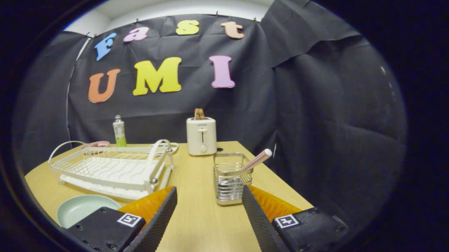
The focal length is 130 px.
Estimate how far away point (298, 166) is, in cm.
64.9
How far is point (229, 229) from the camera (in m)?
0.172
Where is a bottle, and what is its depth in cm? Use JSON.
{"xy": [119, 130], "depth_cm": 55.5}
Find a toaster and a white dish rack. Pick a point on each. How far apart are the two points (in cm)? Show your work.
Toaster: at (201, 135), depth ≈ 53.4 cm
White dish rack: at (109, 168), depth ≈ 35.0 cm
Offset across the image ≈ 34.7 cm
Depth offset = 53.4 - 35.0 = 18.4 cm
Total distance = √(offset across the image² + depth offset²) = √(34.7² + 18.4²) = 39.3 cm
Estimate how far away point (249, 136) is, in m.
0.942
